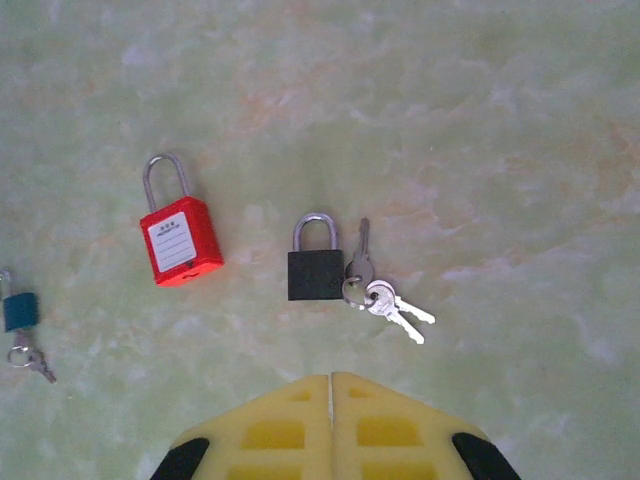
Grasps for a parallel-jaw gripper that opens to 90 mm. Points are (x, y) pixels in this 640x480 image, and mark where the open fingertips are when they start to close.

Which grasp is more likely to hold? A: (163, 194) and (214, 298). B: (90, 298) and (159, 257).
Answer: A

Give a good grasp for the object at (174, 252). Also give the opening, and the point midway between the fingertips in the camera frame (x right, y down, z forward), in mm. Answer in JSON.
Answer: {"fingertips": [[146, 206], [233, 285]], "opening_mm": 85, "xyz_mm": [-87, 2, 250]}

